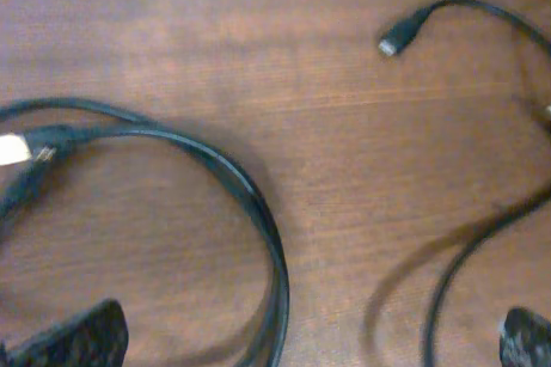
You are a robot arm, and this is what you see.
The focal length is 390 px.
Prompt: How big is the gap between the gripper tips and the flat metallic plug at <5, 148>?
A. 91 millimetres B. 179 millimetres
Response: B

